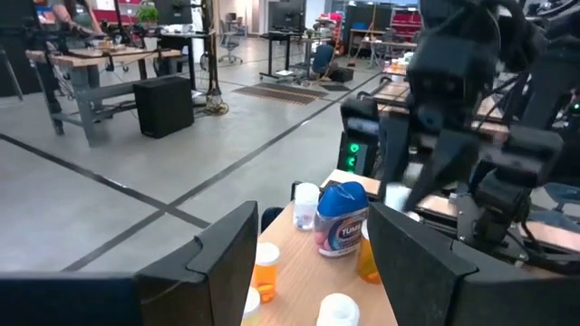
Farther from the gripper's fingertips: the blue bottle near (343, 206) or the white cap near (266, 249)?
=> the blue bottle
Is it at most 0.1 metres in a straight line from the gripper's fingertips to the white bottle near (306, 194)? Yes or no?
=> no
